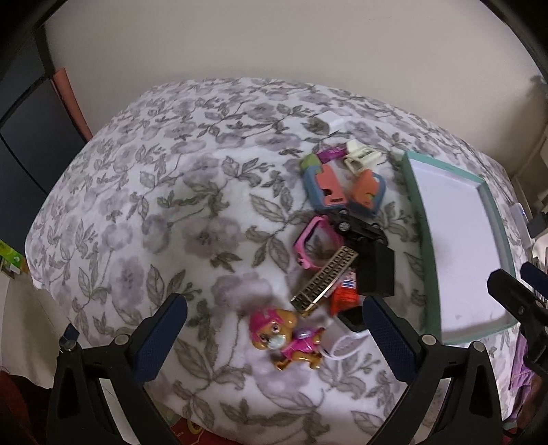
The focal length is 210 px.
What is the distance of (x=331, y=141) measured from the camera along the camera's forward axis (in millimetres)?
323

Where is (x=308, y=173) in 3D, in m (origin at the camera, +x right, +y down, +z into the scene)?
(0.046, -0.081, 0.266)

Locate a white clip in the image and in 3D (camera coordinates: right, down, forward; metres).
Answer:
(360, 159), at (0.122, -0.106, 0.264)

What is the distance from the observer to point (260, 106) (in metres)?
0.39

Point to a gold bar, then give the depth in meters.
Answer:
(325,279), 0.194 meters

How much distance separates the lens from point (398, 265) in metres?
0.22

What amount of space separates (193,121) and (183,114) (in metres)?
0.06

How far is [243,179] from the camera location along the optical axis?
0.28m

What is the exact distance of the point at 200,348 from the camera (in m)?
0.18

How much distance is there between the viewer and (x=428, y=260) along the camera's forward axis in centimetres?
20.6

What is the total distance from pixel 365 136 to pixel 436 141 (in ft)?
0.70

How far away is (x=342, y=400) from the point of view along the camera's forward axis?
15.5 centimetres

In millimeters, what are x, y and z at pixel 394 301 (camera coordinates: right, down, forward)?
(138, 76, 202)

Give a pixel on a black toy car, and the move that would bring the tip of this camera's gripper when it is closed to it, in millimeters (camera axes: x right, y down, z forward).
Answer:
(358,226), offset (93, -44, 86)

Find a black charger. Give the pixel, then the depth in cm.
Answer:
[375,270], 18.2 cm

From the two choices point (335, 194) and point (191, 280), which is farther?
point (335, 194)

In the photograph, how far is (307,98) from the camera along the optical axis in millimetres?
402

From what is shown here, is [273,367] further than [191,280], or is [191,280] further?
[191,280]

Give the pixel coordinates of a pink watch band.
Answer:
(313, 245)

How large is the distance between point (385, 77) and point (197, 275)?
595mm

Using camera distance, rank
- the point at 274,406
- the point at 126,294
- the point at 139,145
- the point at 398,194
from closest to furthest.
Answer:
1. the point at 274,406
2. the point at 126,294
3. the point at 398,194
4. the point at 139,145

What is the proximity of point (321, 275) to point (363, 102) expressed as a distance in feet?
1.46

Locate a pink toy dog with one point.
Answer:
(286, 337)
